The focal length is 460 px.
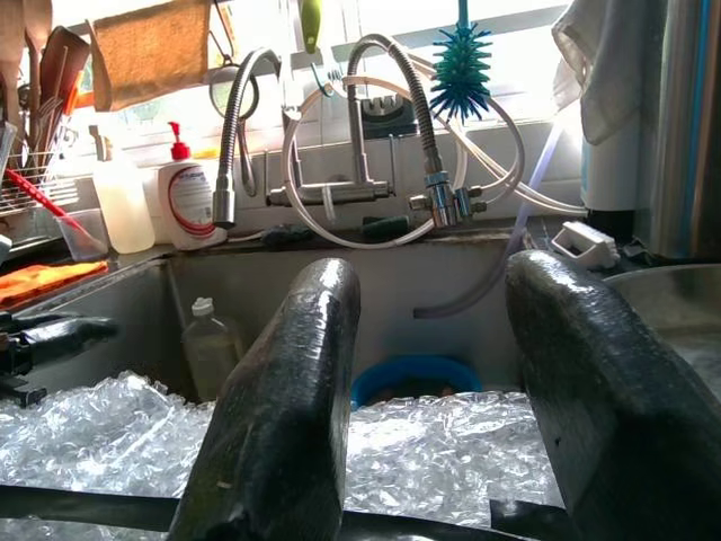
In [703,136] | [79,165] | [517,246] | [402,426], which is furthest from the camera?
[79,165]

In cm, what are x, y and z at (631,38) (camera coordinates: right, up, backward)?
(23.8, 19.3, -38.1)

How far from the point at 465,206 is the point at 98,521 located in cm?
34.6

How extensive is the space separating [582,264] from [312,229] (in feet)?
1.08

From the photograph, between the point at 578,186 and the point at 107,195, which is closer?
the point at 578,186

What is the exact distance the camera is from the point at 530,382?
0.09m

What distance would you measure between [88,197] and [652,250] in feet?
2.60

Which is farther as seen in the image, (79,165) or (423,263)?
(79,165)

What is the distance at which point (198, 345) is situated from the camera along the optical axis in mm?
628

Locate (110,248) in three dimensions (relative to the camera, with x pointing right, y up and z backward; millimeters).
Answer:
(-404, 22, -730)

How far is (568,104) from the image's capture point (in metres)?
0.50

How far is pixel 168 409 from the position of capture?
0.21 metres

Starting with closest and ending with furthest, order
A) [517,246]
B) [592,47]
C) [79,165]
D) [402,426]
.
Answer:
[402,426] → [592,47] → [517,246] → [79,165]

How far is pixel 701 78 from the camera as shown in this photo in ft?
1.02

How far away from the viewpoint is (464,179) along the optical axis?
578mm

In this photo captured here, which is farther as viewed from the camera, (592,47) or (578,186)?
(578,186)

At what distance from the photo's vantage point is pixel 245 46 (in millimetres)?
666

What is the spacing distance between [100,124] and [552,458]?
745 mm

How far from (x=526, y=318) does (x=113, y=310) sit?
602 mm

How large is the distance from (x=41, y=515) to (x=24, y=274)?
0.56 meters

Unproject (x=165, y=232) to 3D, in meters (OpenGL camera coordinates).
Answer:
(-0.320, 0.049, -0.744)

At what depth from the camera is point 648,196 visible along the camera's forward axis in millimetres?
370

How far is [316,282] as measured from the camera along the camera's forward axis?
80 millimetres
